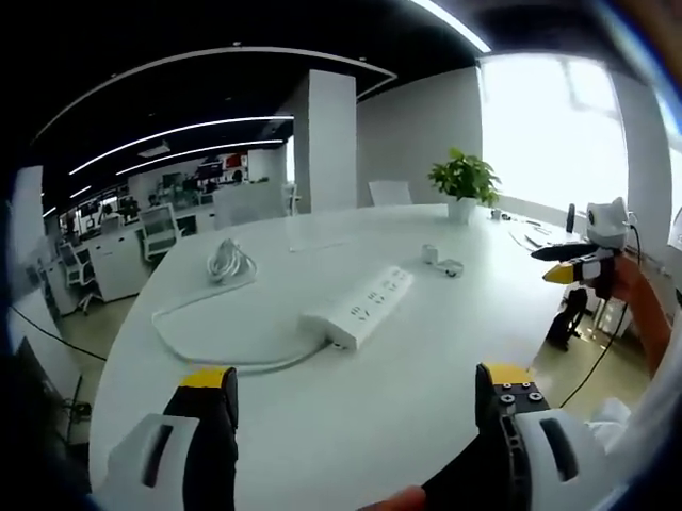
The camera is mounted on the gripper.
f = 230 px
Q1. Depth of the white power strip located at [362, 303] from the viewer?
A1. 314 millimetres.

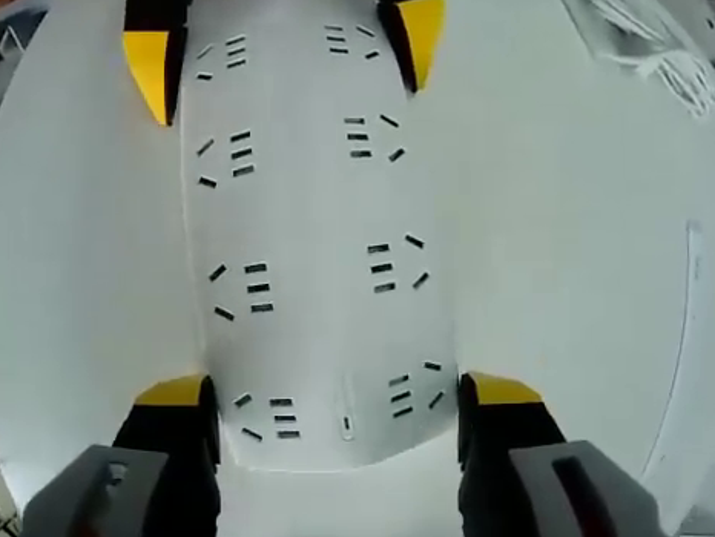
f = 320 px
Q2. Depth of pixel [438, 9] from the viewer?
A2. 103 millimetres.

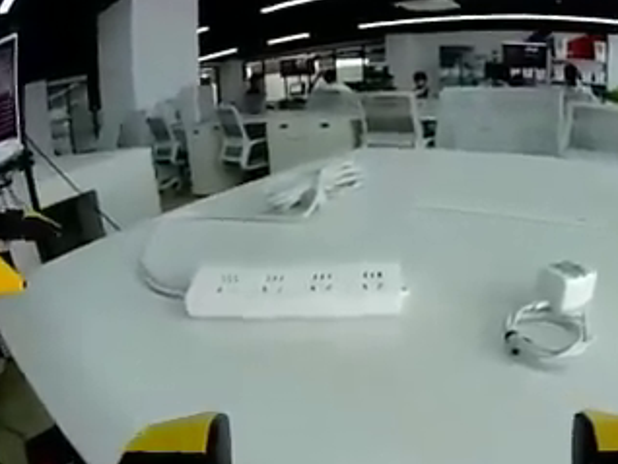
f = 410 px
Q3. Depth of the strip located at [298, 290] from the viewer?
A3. 362 millimetres.

